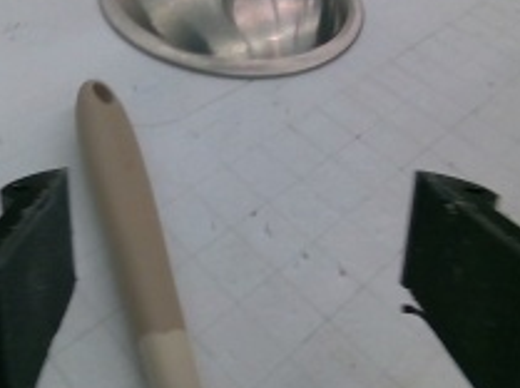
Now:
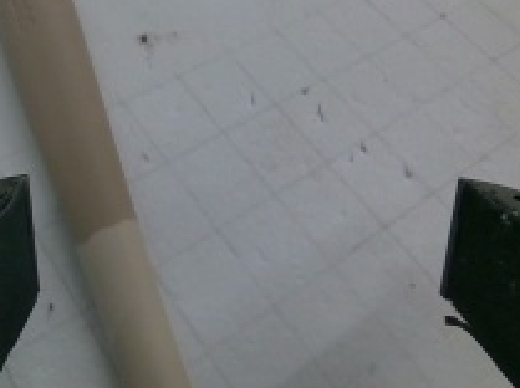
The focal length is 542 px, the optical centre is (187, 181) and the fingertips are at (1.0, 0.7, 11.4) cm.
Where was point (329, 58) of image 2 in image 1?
[270, 183]
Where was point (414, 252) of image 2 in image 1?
[352, 337]
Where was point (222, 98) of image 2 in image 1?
[189, 227]
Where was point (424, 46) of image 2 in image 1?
[345, 163]
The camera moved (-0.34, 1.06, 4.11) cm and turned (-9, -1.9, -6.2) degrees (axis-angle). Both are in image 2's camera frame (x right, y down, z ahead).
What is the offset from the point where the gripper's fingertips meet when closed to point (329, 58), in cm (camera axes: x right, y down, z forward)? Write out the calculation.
In image 1: (270, 183)
Lens distortion: small
Corrected for the turn = (270, 183) rotated by (9, 1.9, 6.2) degrees = (293, 107)
Parallax in y = 107 - 58 = 49 px
Pixels from centre = 107 - 181 = -74 px
Depth = (focal length * move down - pixels from centre * move ahead) / parallax = (542 * 1.06 - (-74) * 4.11) / 49 = (574.52 - (-304.14)) / 49 = 878.66 / 49 = 17.9 cm
Right of the camera = (x - centre x) * depth / focal length = (329 - 187) * 17.9 / 542 = 4.7 cm
Down from the camera = (y - centre y) * depth / focal length = (58 - 181) * 17.9 / 542 = -4.1 cm
Offset = (right, down, depth) - fingertips = (4.7, -4.1, 17.9) - (1.0, 0.7, 11.4) = (3.7, -4.8, 6.5) cm
Between the fingers? no
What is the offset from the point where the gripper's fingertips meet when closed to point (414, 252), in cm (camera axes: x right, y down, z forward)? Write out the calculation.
In image 1: (352, 337)
Lens distortion: small
Corrected for the turn = (352, 337) rotated by (9, 1.9, 6.2) degrees = (353, 267)
Parallax in x = 353 - 414 = -61 px
Pixels from centre = 353 - 187 = 166 px
Depth = (focal length * move right - pixels from centre * move ahead) / parallax = (542 * (-0.34) - 166 * 4.11) / (-61) = (-184.28 - 682.26) / (-61) = -866.54 / (-61) = 14.2 cm
Right of the camera = (x - centre x) * depth / focal length = (414 - 187) * 14.2 / 542 = 5.9 cm
Down from the camera = (y - centre y) * depth / focal length = (252 - 181) * 14.2 / 542 = 1.9 cm
Offset = (right, down, depth) - fingertips = (5.9, 1.9, 14.2) - (1.0, 0.7, 11.4) = (4.9, 1.2, 2.8) cm
Between the fingers? no
